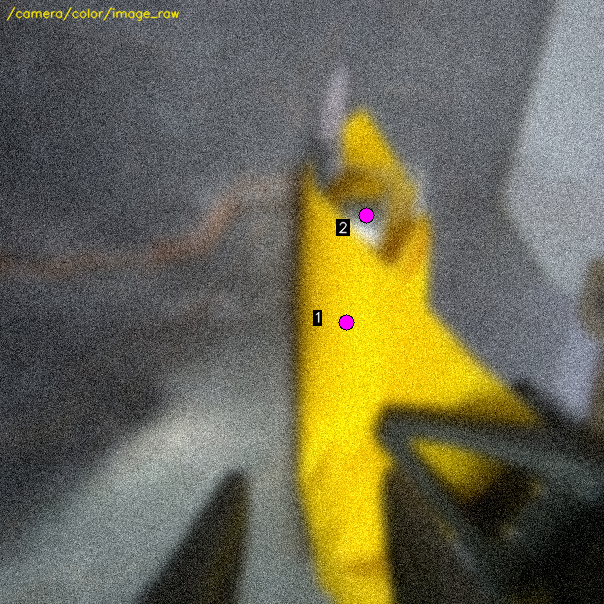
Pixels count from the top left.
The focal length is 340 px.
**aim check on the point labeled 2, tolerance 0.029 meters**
no

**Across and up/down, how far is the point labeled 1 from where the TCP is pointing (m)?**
0.017 meters right, 0.018 meters up

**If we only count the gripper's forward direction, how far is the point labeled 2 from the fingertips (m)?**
0.081 meters

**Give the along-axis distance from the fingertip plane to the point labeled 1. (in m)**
0.055 meters

